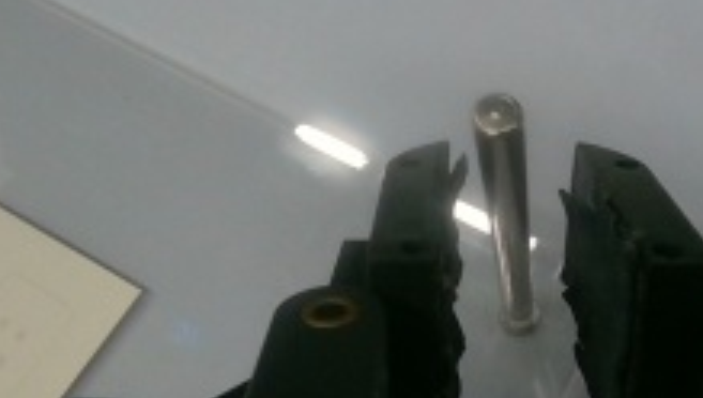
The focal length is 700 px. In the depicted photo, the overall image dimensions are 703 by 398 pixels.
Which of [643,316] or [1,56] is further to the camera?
[1,56]

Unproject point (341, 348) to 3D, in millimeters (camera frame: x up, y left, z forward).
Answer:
(-14, 1, 68)

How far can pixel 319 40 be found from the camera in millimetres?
193

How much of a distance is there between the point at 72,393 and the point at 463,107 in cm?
10.7

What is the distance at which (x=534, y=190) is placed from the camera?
15.2 centimetres

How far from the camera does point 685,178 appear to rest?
144 mm

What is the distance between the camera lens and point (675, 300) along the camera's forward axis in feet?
0.229

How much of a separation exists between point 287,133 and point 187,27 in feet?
0.180

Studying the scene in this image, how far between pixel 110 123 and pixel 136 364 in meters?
0.071

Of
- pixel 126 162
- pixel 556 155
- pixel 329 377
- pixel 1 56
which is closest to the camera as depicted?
pixel 329 377

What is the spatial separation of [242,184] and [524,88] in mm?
73

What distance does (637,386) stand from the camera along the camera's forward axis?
0.073 meters

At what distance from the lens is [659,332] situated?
0.071 m

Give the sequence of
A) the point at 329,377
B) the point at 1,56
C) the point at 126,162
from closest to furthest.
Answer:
the point at 329,377, the point at 126,162, the point at 1,56

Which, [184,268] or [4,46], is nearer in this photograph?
[184,268]

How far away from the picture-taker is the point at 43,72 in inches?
8.41

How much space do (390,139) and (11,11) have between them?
13.9 cm

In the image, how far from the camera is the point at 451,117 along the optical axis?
0.168 metres

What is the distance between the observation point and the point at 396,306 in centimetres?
7.7

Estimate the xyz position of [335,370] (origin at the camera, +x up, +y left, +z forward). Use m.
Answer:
(-0.016, 0.001, 0.065)

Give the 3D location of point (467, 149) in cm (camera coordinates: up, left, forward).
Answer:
(1.2, -2.8, 16.2)

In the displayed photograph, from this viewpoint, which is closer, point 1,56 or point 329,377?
point 329,377
